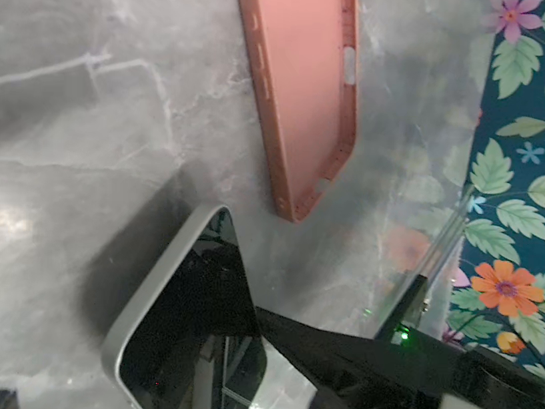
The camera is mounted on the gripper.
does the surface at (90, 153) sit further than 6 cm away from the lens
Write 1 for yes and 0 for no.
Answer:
1
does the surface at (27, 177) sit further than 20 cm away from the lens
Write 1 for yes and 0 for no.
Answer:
0
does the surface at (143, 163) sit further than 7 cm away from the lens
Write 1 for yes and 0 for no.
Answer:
1
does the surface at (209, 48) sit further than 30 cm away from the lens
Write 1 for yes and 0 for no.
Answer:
0
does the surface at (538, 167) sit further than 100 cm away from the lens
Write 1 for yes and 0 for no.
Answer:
0
